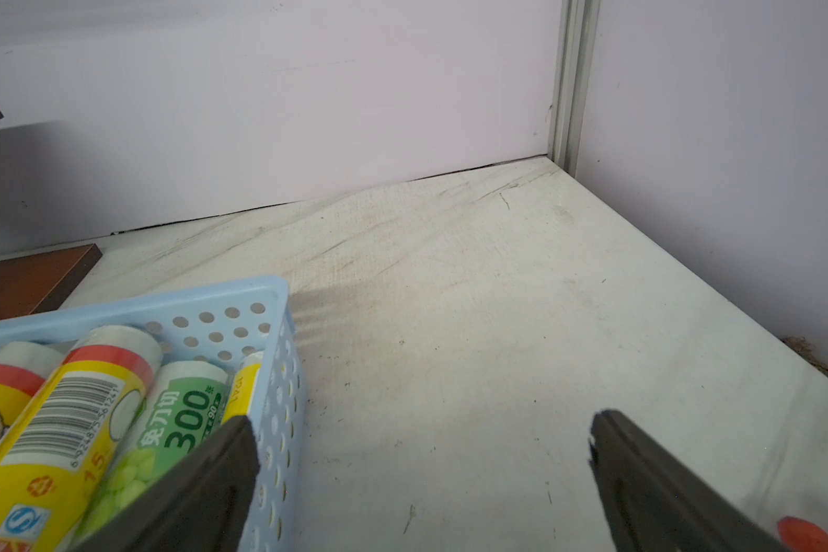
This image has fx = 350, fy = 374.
lateral gap from the jaws to the basket seen at 216,322 (cm):
left 13
TCP lateral offset to the white-green roll seen at 185,400 (cm):
left 13
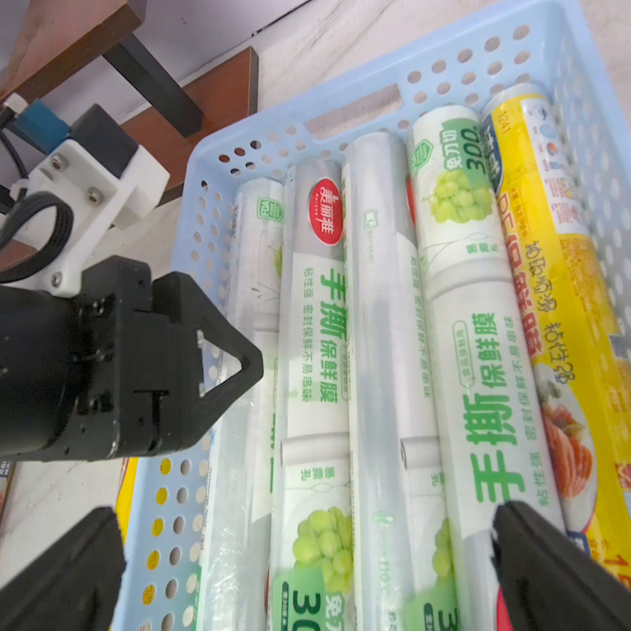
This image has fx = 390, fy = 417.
lateral gap from the jaws to the basket seen at 526,39 (cm):
right 13
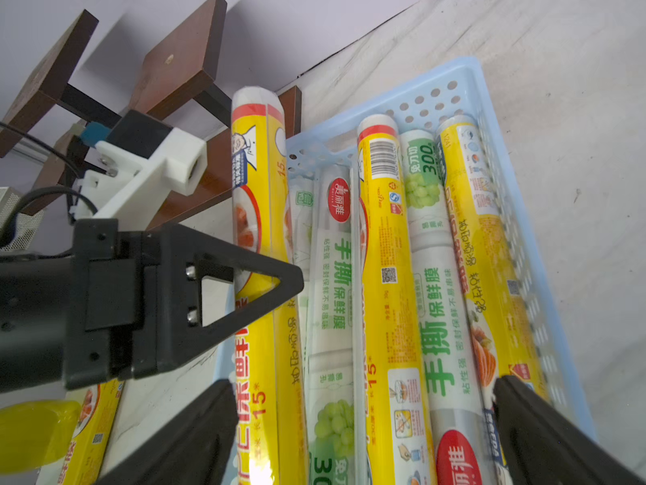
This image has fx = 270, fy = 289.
lateral gap from the jaws to the basket seen at 449,91 (cm):
right 8
